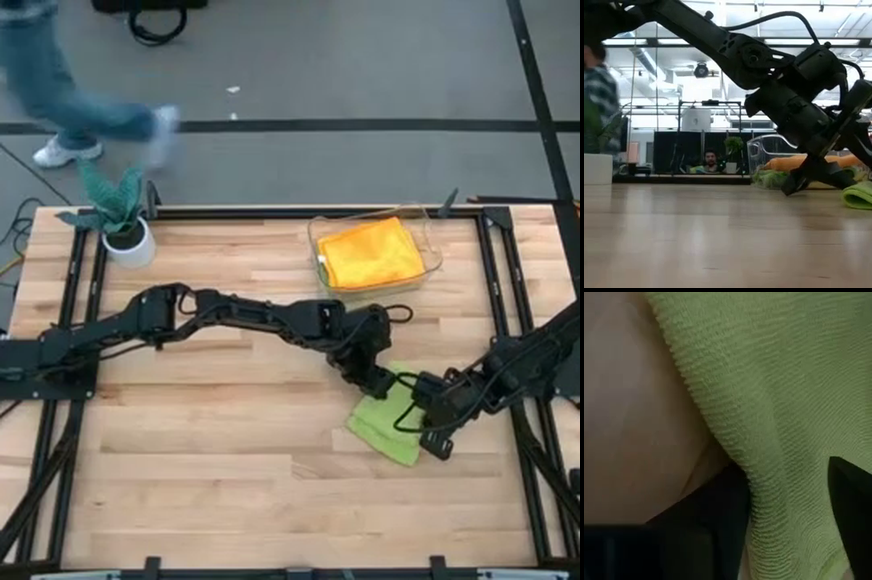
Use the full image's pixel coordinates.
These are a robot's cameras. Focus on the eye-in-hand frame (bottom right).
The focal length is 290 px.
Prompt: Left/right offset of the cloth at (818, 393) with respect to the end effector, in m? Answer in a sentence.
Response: The lateral shift required before the jaws line up with the cloth at (818, 393) is 0.013 metres to the right.

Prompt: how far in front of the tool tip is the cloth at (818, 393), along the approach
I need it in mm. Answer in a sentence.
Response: Moving straight along its axis, the tool tip reaches the level of the cloth at (818, 393) after 32 millimetres.

